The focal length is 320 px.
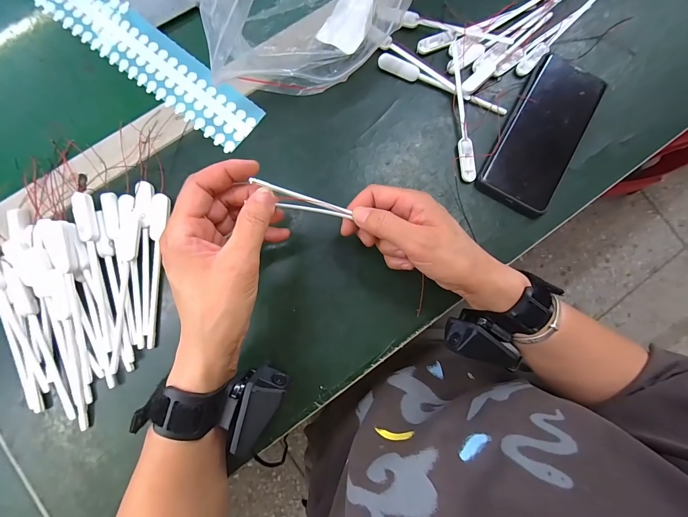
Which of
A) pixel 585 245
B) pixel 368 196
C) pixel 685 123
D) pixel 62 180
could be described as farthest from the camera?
pixel 585 245

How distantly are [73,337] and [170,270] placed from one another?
0.526 feet

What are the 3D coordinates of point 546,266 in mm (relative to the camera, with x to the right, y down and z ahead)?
(675, 28, 1056)

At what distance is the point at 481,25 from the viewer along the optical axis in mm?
341

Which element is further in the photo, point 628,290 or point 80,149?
point 628,290

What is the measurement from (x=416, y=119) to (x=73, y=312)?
0.375 metres

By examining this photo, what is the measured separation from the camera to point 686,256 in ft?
3.577

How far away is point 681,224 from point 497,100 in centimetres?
126.9

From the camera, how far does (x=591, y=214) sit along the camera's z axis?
1109 millimetres

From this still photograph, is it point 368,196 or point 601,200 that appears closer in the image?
point 368,196

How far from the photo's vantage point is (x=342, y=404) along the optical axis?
0.438 m

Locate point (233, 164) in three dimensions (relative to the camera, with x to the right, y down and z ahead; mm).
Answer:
(-78, -66, 223)

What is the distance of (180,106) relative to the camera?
1.068 ft

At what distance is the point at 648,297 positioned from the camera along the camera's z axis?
42.46 inches

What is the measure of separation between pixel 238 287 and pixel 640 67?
0.476 m

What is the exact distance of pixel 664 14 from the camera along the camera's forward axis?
0.352 metres

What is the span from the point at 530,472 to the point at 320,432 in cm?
29.5

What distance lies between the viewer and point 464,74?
33.3 cm

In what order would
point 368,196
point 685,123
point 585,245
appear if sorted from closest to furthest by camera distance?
point 368,196 < point 685,123 < point 585,245

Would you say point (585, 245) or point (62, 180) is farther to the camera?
point (585, 245)

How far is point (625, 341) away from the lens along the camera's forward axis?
294 mm

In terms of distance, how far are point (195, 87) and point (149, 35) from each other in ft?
0.249

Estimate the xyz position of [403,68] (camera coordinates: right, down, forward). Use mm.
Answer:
(63, -199, 331)
